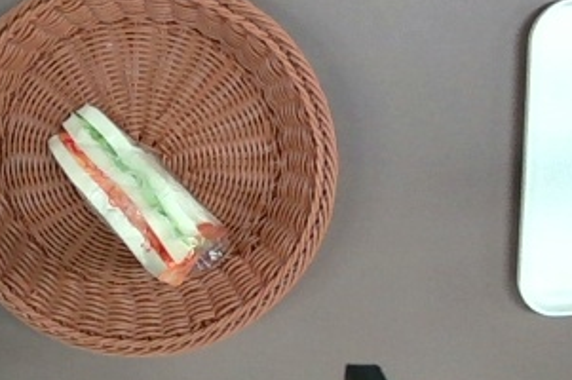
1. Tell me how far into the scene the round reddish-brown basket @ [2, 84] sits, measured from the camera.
55.1 cm.
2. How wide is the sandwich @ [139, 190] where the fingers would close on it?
5.2 cm.
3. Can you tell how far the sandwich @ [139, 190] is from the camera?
50.4 cm.
